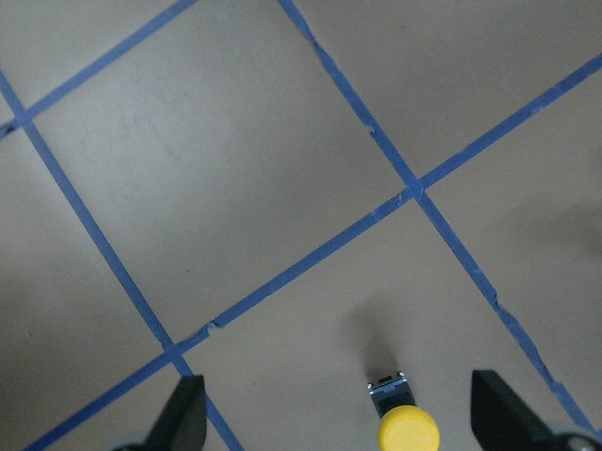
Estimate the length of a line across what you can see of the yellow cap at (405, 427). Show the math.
Actual size: about 3.7 cm
Edge pixels: (379, 427), (437, 427)
Size in pixels = 437 - 379 = 58 px
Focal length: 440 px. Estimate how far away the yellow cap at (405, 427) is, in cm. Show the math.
Distance = focal length * actual size / size in pixels = 440 * 3.7 / 58 = 28.1 cm
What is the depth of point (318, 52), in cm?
36.3
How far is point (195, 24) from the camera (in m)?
0.372
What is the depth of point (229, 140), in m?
0.367
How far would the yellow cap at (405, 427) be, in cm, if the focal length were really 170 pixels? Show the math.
Distance = focal length * actual size / size in pixels = 170 * 3.7 / 58 = 10.8 cm
